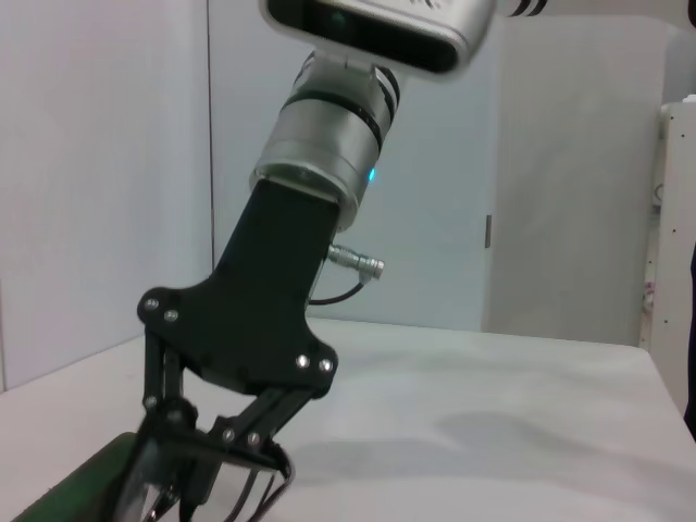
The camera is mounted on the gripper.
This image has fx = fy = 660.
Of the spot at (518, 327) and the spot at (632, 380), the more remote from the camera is the spot at (518, 327).
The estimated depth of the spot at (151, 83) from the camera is 771 millimetres.
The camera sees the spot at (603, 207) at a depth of 1888 millimetres.
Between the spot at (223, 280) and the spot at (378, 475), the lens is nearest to the spot at (223, 280).
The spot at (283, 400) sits 290 millimetres from the camera.
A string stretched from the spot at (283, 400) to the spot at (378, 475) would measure 199 millimetres.
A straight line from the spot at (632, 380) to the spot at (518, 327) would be 1328 millimetres long.
